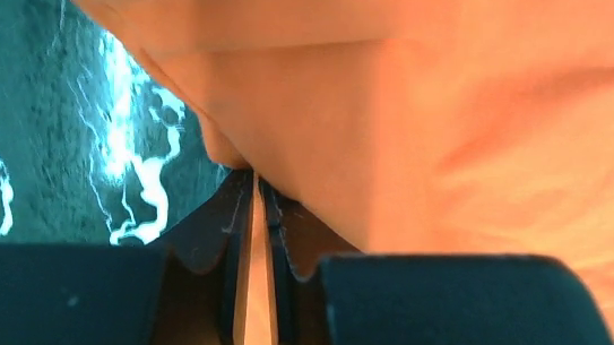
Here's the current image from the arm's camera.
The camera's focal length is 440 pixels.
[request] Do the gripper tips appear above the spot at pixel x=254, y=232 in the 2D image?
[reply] Yes.
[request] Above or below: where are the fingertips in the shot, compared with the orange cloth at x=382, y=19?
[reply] In the shot, the fingertips are below the orange cloth at x=382, y=19.
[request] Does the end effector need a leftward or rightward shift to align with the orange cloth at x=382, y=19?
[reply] Right, no doubt.
